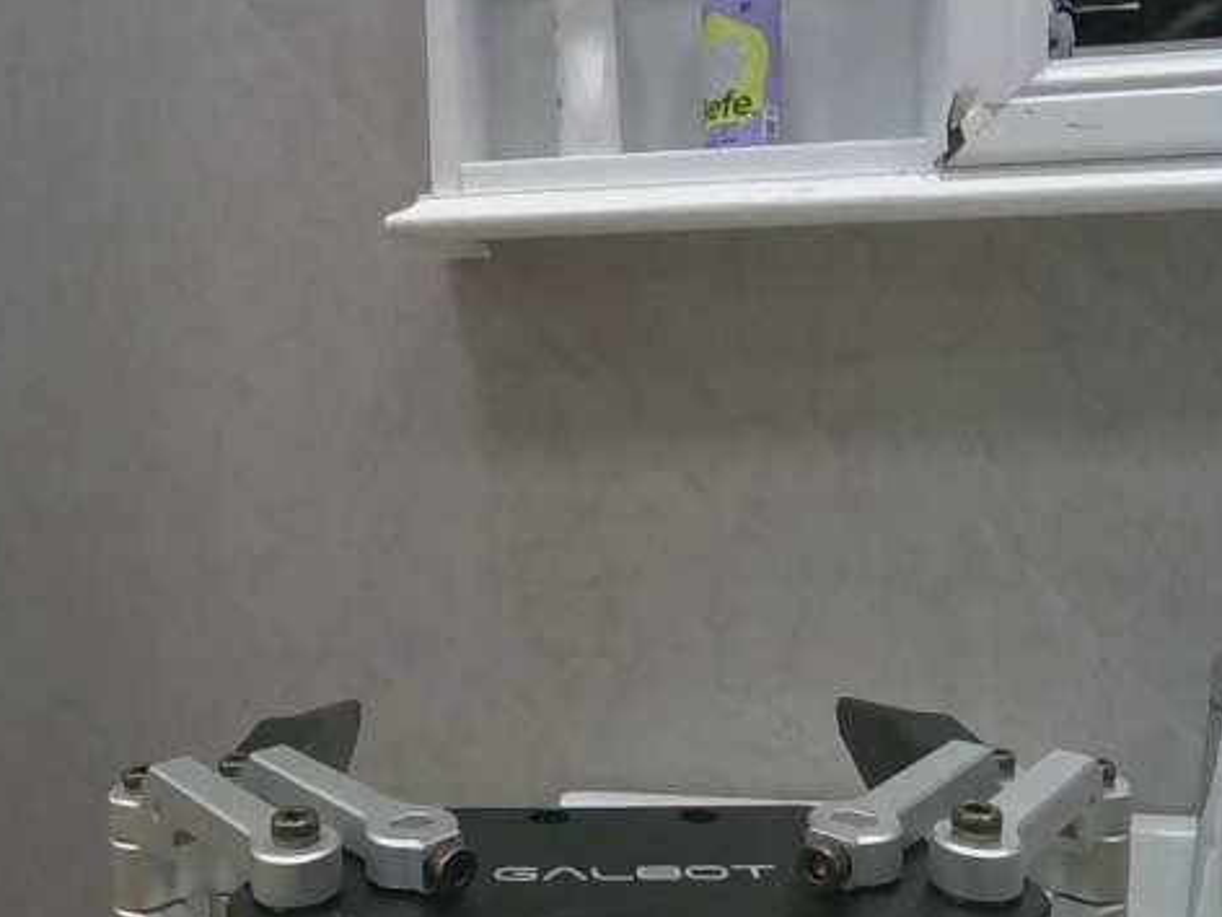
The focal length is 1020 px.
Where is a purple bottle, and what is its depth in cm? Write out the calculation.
Position in the image: (741, 11)
Opposite edges: (702, 41), (780, 41)
Size in pixels = 780 - 702 = 78 px
Physical size ≈ 4.1 cm
Distance = focal length × physical size / size in pixels = 1020 × 4.1 / 78 = 53.6 cm
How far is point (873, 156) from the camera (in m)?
0.52
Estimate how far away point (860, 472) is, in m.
0.63
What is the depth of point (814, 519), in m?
0.64
